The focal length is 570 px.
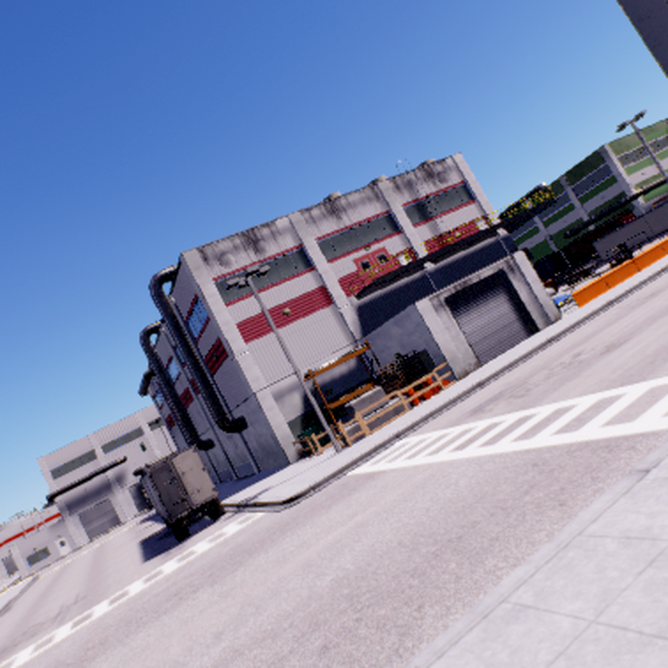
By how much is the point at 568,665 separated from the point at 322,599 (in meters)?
6.01

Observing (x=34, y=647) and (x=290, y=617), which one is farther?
(x=34, y=647)

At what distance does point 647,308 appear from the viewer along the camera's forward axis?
2302 cm

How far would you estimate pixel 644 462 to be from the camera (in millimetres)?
7831

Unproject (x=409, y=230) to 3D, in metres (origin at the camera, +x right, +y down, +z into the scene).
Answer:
(5.57, -7.77, 42.54)

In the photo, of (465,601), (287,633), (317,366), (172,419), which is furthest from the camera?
(172,419)

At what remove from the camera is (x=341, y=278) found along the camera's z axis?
130 feet

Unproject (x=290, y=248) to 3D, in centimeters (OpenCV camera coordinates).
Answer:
(-305, -589, 3872)

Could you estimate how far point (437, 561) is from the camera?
9041 millimetres

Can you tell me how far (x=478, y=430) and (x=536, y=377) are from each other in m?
5.01

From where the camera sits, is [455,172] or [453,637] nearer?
[453,637]

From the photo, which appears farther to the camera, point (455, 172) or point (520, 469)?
point (455, 172)

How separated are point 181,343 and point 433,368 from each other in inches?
698

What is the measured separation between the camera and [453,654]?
18.9 feet

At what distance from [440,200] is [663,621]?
140 ft

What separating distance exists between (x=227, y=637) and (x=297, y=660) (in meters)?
3.14

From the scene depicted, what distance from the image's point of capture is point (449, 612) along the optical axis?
285 inches

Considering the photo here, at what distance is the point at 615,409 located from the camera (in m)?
12.0

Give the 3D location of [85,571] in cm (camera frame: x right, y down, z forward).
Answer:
(-1797, 1713, 4067)

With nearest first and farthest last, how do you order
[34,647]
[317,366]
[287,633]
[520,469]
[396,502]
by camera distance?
[287,633] → [520,469] → [396,502] → [34,647] → [317,366]

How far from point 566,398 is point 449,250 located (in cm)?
2562

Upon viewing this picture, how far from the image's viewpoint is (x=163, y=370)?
51712 millimetres

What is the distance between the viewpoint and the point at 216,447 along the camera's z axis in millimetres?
51655
